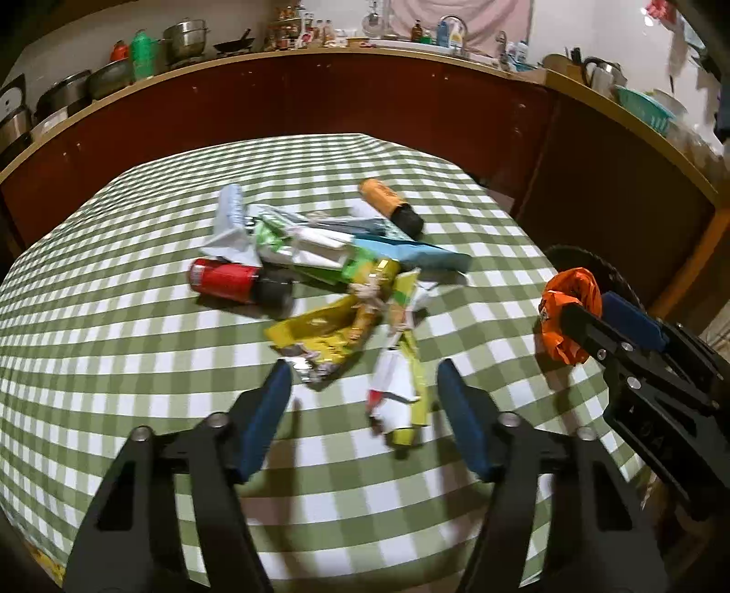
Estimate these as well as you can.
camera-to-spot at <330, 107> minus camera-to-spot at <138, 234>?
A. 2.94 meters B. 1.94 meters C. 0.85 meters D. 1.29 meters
D.
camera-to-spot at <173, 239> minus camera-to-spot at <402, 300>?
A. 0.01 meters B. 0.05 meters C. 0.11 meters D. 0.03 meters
B.
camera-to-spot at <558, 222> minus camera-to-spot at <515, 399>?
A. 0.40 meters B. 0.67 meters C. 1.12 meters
A.
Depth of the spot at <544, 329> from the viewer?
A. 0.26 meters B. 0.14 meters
B.
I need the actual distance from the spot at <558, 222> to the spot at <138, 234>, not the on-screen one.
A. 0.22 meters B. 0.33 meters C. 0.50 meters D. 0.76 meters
D.
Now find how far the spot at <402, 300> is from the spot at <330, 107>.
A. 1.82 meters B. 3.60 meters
A.
